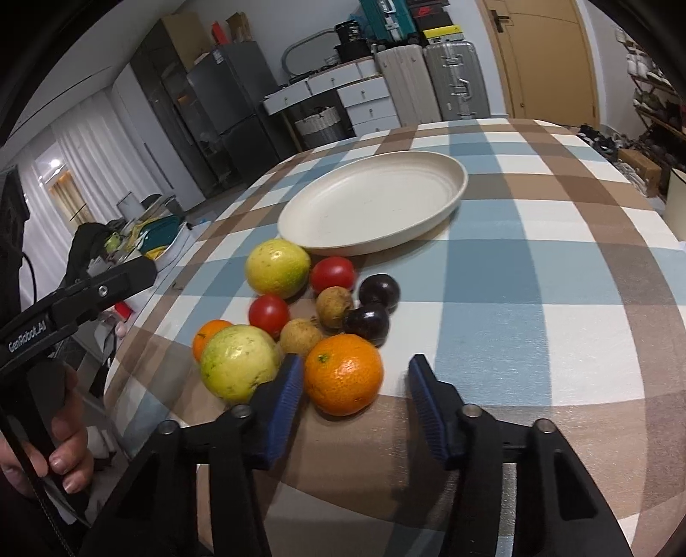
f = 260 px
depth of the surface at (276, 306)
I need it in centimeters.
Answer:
Looks like 19.3 cm.
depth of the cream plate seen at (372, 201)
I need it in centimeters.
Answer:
Looks like 29.7 cm.
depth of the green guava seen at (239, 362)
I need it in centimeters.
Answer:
Looks like 13.9 cm.
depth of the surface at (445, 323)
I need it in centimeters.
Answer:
Looks like 16.4 cm.
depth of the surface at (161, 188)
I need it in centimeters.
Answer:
Looks like 288.6 cm.
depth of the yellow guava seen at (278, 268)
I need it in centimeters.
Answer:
Looks like 20.2 cm.
